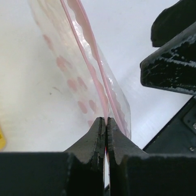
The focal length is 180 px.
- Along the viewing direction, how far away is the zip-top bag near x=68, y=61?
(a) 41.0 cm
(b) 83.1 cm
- a
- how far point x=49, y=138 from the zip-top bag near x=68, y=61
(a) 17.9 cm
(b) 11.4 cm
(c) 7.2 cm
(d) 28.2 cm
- a
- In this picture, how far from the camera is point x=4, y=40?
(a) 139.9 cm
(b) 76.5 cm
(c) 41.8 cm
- c
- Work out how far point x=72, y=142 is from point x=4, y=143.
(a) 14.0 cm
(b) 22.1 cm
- a
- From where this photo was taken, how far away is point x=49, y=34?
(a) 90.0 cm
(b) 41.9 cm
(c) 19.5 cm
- b
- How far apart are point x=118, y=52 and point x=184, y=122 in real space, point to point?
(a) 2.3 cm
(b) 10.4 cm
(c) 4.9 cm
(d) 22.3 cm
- d
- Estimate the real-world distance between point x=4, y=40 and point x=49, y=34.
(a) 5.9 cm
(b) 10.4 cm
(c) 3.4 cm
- b
